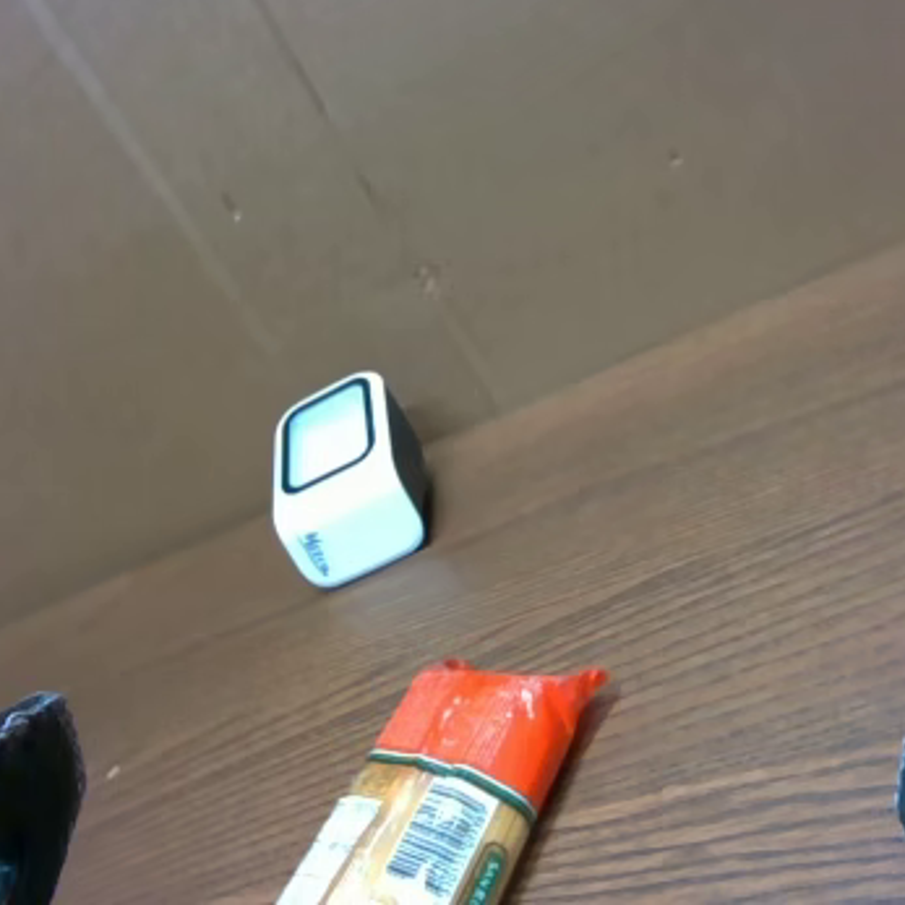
Depth aside, aligning with the orange-ended packet @ (423, 835) needs a move of 0.023 m left and 0.179 m down.
The along-axis distance from the fingertips to the orange-ended packet @ (423, 835) works out to 0.137 m.
